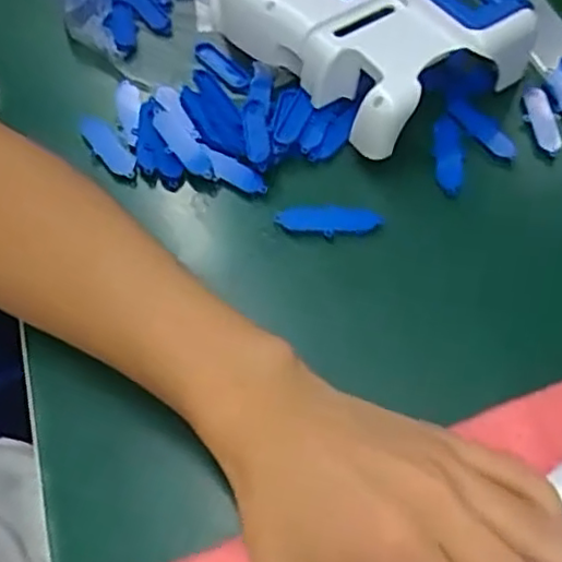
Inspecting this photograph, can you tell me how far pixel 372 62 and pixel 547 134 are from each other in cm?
12.0

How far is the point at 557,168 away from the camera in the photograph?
39.1cm

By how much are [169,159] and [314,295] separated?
0.381ft

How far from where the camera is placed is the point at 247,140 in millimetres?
405

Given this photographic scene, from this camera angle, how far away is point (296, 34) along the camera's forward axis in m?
0.390

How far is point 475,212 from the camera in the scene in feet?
1.269

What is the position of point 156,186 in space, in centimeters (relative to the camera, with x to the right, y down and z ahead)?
(-7.4, -5.7, 40.7)

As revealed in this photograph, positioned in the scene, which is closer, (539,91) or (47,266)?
(47,266)

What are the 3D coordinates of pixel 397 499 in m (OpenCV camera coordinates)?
(0.040, 0.075, 0.238)

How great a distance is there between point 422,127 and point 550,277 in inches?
4.36

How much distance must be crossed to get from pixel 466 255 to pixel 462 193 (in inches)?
1.47

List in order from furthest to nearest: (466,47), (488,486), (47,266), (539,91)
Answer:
(539,91) > (466,47) > (47,266) > (488,486)

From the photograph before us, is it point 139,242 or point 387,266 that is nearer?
point 139,242

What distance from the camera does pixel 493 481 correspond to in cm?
26.3

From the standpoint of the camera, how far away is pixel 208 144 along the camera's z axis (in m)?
0.407

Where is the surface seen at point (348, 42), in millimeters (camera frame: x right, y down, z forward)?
(39, -137, 384)

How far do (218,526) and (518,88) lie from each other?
12.06 inches

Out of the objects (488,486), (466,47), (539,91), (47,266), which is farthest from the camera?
(539,91)

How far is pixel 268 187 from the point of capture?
394 millimetres

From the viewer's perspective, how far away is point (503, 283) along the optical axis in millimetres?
377

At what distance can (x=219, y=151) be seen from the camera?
40.5 centimetres

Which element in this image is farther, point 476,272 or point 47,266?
point 476,272

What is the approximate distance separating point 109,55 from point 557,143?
28.7 centimetres
